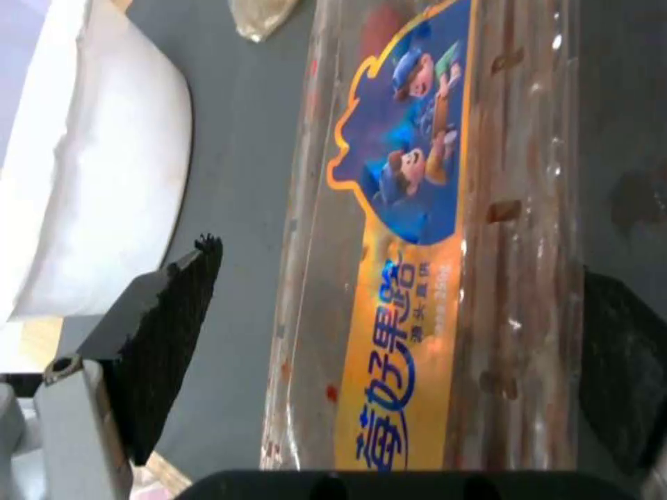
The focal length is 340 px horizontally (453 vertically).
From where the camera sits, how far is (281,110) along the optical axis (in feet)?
0.73

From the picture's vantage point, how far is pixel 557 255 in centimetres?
8.6

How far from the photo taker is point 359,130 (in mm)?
127

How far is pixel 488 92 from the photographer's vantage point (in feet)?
0.32

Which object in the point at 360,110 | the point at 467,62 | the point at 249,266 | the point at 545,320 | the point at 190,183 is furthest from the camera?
the point at 190,183

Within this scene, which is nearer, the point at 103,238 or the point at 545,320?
the point at 545,320

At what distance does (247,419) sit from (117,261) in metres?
0.14

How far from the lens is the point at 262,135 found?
232 mm

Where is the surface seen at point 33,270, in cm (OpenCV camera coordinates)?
(-19.1, 1.1, 21.3)

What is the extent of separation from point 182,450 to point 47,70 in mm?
313

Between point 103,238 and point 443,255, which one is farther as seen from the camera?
point 103,238

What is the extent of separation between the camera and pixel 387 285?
4.18 inches

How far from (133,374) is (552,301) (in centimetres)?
10.0

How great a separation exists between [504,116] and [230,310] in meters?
0.18

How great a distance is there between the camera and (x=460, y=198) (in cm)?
9.7

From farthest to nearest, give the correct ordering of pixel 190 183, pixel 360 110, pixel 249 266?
pixel 190 183, pixel 249 266, pixel 360 110

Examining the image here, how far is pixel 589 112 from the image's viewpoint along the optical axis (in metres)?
0.12

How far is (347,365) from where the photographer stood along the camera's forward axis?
11.0 centimetres

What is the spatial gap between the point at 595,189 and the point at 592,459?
65 millimetres

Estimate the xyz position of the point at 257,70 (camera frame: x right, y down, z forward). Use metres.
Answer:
(-0.056, -0.098, 0.247)

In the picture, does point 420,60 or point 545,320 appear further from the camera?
point 420,60

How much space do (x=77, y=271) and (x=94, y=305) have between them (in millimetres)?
42

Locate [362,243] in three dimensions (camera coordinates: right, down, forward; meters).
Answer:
(0.010, -0.001, 0.115)
